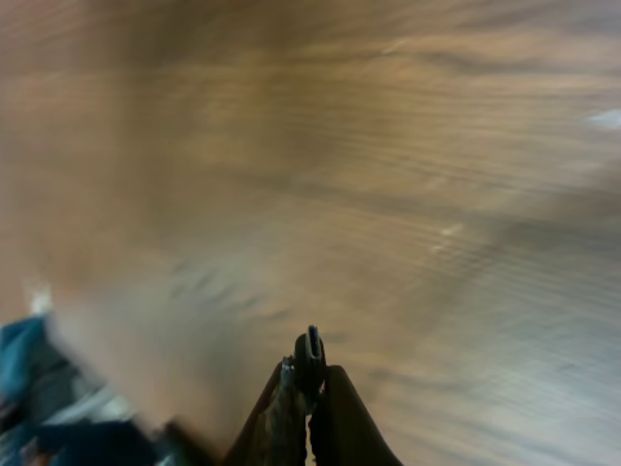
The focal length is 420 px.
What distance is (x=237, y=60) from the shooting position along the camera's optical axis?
10.34 inches

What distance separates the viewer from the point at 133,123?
36.8cm

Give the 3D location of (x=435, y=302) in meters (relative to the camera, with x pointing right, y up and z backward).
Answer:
(0.063, -0.035, -0.209)

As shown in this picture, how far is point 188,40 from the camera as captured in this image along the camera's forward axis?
0.954ft

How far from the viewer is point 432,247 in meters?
0.20

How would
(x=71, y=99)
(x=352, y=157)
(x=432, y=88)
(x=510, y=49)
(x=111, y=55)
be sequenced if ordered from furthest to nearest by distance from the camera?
(x=71, y=99) → (x=111, y=55) → (x=352, y=157) → (x=432, y=88) → (x=510, y=49)

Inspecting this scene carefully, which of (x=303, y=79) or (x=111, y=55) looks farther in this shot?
(x=111, y=55)

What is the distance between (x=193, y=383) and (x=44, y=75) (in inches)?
14.96

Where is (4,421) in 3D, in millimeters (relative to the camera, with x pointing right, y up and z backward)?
(-1757, -1083, -2447)

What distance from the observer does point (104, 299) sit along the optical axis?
520mm

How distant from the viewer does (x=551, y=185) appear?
6.37 inches

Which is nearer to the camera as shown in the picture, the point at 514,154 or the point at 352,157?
the point at 514,154

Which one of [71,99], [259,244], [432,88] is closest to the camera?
[432,88]

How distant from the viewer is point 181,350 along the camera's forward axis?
41.0cm

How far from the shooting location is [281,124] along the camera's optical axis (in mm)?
251

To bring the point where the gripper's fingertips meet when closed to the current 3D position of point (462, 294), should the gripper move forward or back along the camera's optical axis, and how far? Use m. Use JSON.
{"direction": "forward", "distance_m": 0.103}

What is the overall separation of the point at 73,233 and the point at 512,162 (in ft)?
1.75

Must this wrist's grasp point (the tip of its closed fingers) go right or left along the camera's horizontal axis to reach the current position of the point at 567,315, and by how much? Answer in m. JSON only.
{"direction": "right", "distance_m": 0.103}

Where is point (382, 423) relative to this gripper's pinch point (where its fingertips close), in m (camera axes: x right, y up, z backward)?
(0.041, -0.081, -0.158)

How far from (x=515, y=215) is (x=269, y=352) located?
20.5 cm

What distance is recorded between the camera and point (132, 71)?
13.79 inches

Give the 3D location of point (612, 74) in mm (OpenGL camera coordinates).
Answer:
(105, 55, -141)

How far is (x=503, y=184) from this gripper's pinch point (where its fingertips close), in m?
0.12

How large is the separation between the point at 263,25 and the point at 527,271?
19.3 centimetres

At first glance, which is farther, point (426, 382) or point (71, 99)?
point (71, 99)

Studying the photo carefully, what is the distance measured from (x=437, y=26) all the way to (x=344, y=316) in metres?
0.16

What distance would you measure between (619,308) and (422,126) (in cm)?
10.9
